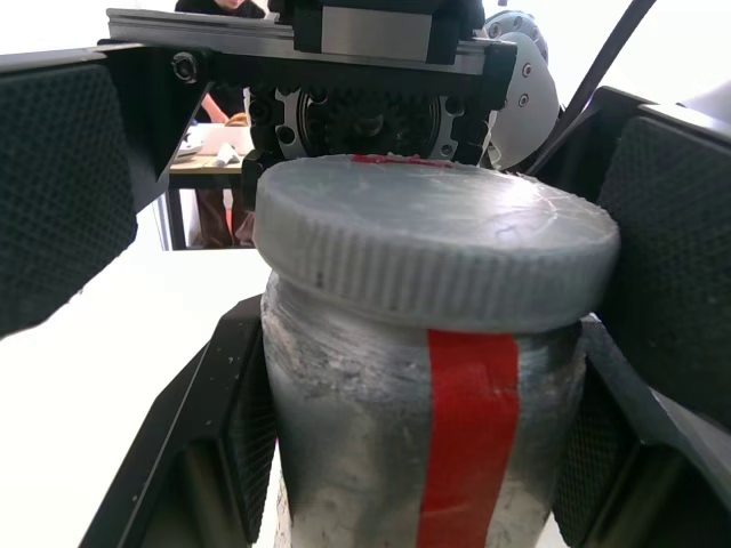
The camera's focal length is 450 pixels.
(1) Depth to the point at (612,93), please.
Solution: 3 in
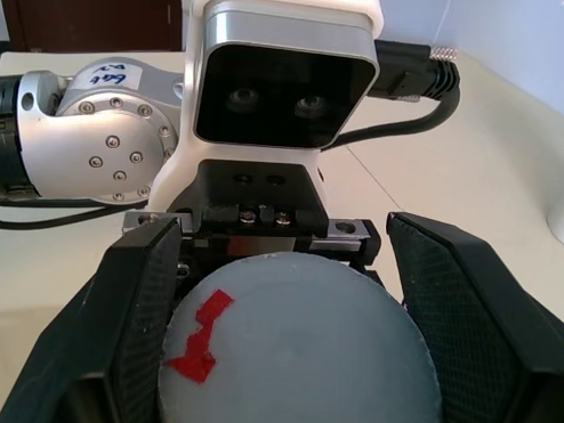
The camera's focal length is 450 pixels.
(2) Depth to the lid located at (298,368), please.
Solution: 3 in
